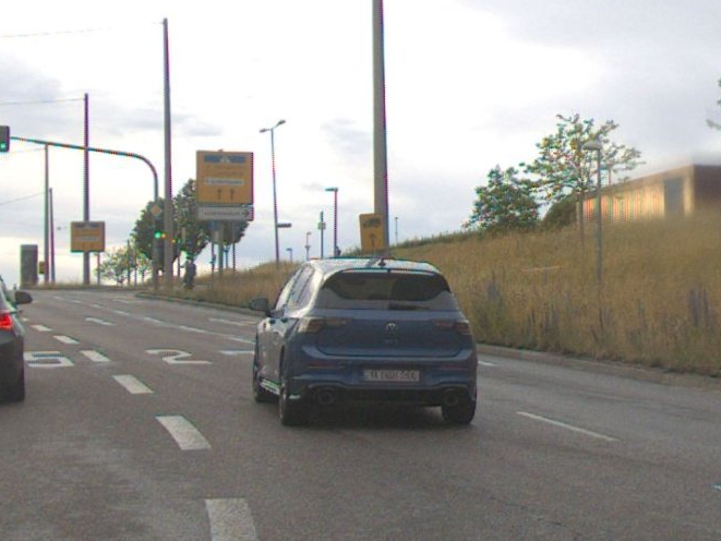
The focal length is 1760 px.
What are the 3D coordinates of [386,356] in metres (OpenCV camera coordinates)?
(0.22, 0.69, 14.98)

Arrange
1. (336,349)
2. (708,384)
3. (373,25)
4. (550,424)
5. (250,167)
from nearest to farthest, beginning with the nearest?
(336,349), (550,424), (708,384), (373,25), (250,167)

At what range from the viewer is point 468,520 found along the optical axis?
10104 mm

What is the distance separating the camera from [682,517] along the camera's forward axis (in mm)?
10048

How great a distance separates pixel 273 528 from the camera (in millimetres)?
10089

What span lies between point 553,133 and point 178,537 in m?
46.8

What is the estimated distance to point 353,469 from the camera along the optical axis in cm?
1249

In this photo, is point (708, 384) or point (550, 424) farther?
point (708, 384)

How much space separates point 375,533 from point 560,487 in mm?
2096

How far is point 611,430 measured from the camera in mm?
15385

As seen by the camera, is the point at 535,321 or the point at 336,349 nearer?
the point at 336,349

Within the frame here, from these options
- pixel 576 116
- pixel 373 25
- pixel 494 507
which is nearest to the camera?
pixel 494 507

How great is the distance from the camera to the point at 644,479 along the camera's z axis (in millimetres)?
11755

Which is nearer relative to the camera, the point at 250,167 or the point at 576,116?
the point at 576,116

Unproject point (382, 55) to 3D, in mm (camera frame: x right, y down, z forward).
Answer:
(557, -5259, 45427)

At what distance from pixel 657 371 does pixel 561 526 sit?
14.3 m

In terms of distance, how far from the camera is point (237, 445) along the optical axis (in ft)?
48.3

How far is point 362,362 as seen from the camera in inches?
587

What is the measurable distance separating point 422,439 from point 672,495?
3827mm

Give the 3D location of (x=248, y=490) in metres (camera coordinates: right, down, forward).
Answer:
(-0.72, 1.38, 11.86)

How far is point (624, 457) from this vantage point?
44.1 feet

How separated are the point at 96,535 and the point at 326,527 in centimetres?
126

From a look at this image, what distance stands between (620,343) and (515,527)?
648 inches
